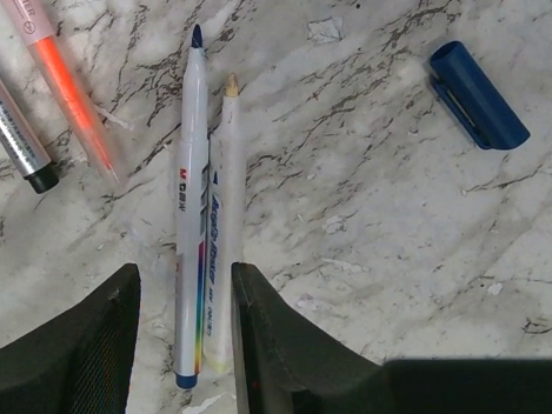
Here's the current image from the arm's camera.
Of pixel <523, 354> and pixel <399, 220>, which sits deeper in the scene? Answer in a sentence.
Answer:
Comparing pixel <523, 354> with pixel <399, 220>, the object at greater depth is pixel <523, 354>.
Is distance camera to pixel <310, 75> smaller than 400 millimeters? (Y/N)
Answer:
Y
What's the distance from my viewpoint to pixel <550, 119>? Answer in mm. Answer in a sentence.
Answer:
Pixel <550, 119> is at a depth of 192 millimeters.
